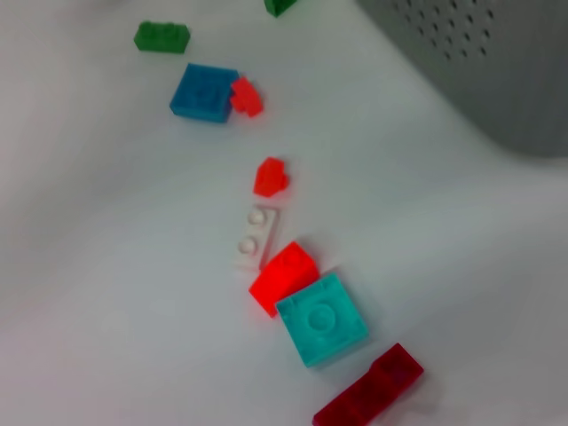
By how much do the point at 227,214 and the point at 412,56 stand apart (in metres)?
0.129

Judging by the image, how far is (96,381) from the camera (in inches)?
9.99

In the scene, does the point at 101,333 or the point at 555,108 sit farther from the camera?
the point at 101,333

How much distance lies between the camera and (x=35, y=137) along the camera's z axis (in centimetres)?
33.1

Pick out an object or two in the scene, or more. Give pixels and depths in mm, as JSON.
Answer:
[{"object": "green block", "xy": [161, 36], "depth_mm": 336}]

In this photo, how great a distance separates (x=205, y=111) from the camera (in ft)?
0.990

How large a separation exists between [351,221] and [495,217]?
0.223 ft

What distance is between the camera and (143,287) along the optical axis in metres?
0.272

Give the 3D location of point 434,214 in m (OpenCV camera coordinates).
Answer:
(0.071, -0.001, 0.263)

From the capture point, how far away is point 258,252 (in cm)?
26.1

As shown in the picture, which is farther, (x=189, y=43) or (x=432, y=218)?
(x=189, y=43)

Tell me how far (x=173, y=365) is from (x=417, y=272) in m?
0.121

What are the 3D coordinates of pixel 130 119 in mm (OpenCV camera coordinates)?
(-96, -58, 324)

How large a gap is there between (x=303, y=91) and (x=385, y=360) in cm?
16.0

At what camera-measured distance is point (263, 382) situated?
24.0cm

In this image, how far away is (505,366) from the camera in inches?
8.92

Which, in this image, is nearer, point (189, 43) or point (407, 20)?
point (407, 20)

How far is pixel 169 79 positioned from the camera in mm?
333
